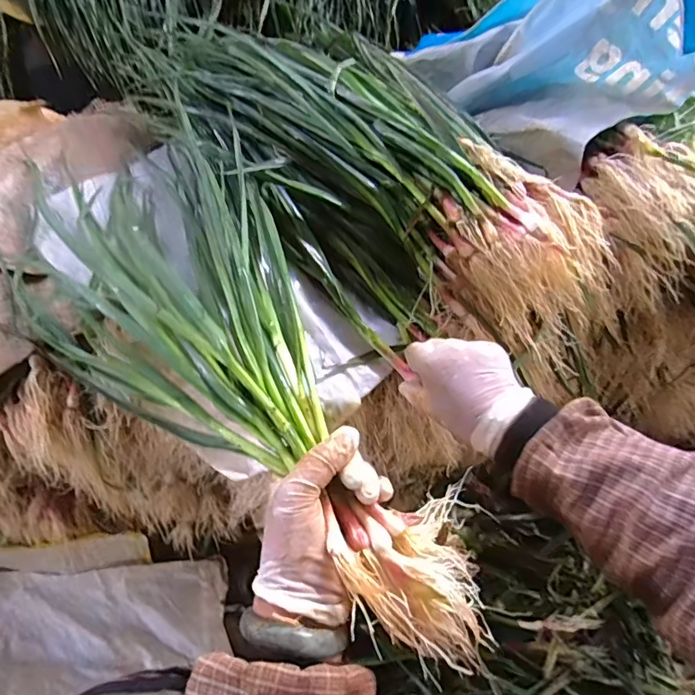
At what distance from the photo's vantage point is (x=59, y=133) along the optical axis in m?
0.756

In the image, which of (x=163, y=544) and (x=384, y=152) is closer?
(x=384, y=152)

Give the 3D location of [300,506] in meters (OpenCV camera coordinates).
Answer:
(-0.031, 0.102, 0.318)

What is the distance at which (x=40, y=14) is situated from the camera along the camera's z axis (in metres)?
0.950

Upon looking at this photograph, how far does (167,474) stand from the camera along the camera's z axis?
0.577 m

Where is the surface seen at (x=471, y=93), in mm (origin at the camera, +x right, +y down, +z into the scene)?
(164, -335, 653)

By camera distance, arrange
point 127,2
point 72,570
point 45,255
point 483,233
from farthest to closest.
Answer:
point 127,2 → point 72,570 → point 45,255 → point 483,233

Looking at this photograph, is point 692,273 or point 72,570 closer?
point 692,273

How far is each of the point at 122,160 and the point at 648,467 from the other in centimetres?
71.0

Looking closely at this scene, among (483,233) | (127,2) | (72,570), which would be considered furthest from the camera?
(127,2)

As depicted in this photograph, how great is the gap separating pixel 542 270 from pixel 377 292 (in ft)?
0.556

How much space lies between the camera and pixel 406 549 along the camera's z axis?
1.094ft

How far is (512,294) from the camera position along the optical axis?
0.485 metres

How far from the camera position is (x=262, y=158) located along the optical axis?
0.602m

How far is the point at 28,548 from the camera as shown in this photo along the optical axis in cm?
64.4

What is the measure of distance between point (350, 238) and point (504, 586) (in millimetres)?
494

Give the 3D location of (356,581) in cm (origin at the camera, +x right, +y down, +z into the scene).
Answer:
(0.6, 14.7, 31.0)

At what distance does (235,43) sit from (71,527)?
651 mm

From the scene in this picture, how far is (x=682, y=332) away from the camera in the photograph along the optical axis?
61.6cm

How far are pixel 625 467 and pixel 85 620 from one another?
71.4 centimetres

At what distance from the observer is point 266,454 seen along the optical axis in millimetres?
361

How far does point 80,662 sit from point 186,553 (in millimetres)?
207

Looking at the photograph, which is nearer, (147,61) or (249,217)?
(249,217)
